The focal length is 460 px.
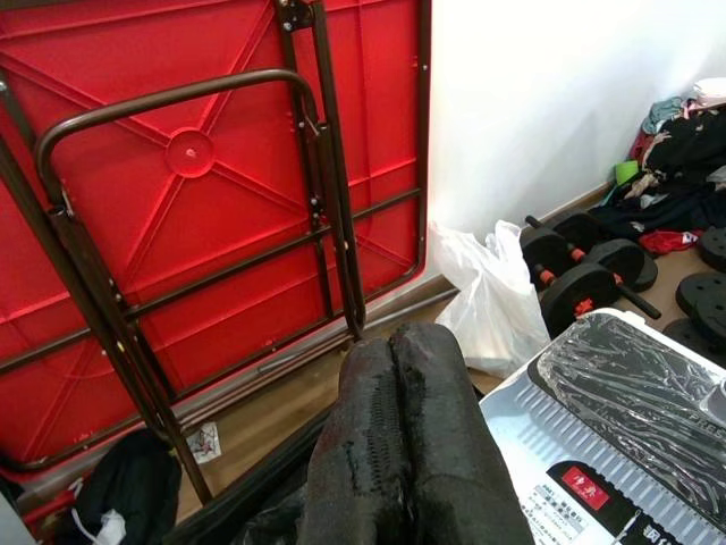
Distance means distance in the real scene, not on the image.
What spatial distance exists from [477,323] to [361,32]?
0.633 m

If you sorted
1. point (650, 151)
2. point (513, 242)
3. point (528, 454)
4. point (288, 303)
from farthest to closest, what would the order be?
point (650, 151), point (513, 242), point (288, 303), point (528, 454)

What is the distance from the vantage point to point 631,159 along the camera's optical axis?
156.5 cm

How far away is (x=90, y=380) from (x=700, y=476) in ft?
2.542

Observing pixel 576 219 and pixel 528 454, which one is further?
pixel 576 219

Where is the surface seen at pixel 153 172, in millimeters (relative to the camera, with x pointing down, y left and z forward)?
(-128, 287, 611)

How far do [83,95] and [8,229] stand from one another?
0.188 meters

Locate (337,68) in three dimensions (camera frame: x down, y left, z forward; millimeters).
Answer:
(-306, 48, 707)

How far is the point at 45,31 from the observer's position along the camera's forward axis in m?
0.485

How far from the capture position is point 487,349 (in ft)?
3.362

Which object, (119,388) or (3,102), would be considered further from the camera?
(119,388)

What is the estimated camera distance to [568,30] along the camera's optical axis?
1083 millimetres

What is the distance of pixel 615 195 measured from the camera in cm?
151.3

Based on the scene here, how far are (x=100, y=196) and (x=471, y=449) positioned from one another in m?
0.644

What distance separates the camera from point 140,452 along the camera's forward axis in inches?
34.01

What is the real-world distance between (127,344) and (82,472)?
411 millimetres

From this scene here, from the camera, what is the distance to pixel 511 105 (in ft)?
3.568

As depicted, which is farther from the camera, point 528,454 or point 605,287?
point 605,287

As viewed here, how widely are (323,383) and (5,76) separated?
80.9 centimetres

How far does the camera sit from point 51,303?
0.621 m

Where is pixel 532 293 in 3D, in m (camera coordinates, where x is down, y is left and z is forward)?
(0.055, -0.350, 0.985)

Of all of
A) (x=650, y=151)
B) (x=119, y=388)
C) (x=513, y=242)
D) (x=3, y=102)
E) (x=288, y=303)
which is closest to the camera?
(x=3, y=102)

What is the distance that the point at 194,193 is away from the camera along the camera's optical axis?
65.9 cm
